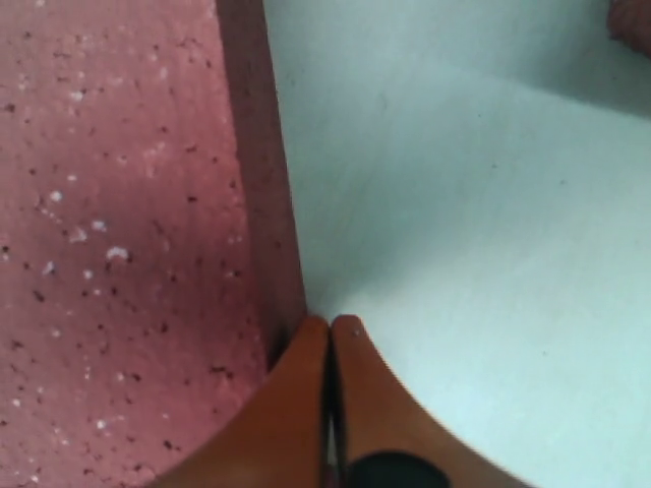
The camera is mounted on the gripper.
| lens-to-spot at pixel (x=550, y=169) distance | 0.138 meters |
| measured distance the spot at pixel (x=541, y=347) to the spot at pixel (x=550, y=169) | 0.050 meters |
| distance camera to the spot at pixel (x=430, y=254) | 0.144 meters |
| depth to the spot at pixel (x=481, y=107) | 0.140 meters |
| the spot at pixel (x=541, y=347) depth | 0.142 meters |
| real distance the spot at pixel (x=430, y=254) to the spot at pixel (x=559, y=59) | 0.063 meters |
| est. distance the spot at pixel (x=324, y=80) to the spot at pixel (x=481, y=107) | 0.045 meters |
